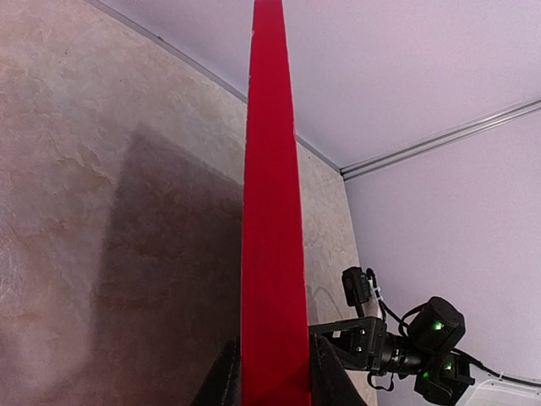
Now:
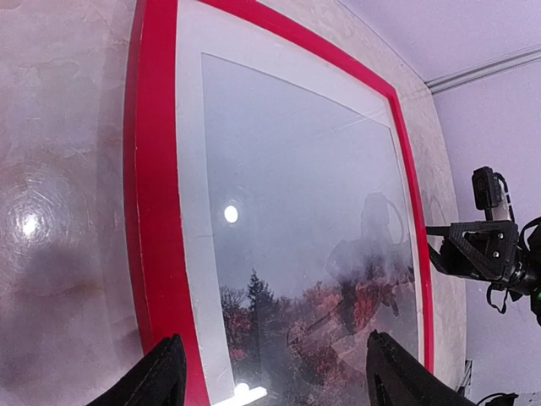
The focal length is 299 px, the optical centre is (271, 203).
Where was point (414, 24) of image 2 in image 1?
[323, 120]
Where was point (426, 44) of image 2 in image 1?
[336, 137]
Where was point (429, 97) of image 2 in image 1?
[340, 184]
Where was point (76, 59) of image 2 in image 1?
[36, 169]
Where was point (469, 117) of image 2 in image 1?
[378, 200]
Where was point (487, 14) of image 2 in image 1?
[392, 109]
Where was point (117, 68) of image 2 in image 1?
[62, 178]
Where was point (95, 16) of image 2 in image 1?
[50, 135]
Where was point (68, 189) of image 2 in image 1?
[28, 255]
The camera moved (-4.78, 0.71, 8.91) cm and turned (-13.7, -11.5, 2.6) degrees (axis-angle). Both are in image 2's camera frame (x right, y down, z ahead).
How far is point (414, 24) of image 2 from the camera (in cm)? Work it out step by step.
In image 1: (323, 120)
Lens distortion: too large to triangulate
Estimated depth ≈ 44.4 cm
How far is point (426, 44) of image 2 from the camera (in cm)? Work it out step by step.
In image 1: (336, 137)
Lens distortion: too large to triangulate
Estimated depth ≈ 50.7 cm
